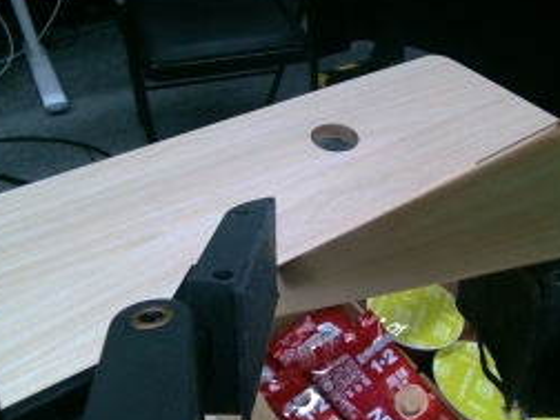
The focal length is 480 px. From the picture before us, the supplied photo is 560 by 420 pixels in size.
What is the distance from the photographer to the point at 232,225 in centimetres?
9.4

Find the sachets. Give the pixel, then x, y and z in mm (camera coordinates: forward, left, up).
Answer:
[361, 392], at (219, -38, -84)

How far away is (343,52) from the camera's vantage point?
6.566 feet

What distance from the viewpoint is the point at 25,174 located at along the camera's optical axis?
1.46 metres

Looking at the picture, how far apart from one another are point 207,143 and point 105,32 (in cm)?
190.9

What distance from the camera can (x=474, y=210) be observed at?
0.06 m

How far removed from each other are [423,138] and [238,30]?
0.80 metres

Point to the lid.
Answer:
(550, 183)

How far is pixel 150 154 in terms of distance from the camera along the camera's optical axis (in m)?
0.48

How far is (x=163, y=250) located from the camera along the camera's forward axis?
1.266 feet

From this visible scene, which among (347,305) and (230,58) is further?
(230,58)

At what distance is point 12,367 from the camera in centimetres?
31.6

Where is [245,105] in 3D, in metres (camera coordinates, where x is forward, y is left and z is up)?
(1.751, 0.118, 0.373)

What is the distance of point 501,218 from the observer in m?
0.06

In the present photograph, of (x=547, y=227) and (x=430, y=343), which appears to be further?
(x=430, y=343)

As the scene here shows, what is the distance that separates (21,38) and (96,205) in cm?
185.0

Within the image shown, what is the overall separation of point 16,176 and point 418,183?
133.8cm

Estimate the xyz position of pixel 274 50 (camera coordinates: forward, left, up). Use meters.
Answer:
(1.146, 0.010, 0.376)
